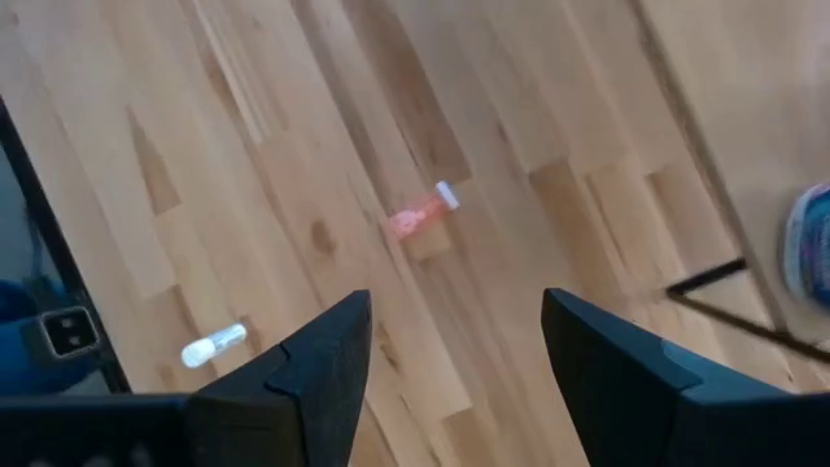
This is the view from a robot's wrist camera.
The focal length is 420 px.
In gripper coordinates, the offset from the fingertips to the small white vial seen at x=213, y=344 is 19.0 centimetres to the left, 15.7 centimetres down and 20.3 centimetres forward.
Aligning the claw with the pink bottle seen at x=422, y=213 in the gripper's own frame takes 1.2 centimetres to the left and 6.3 centimetres down.
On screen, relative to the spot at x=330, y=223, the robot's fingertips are lower.
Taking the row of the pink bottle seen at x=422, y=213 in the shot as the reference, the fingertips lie below it.
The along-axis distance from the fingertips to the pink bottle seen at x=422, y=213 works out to 27.6 centimetres.
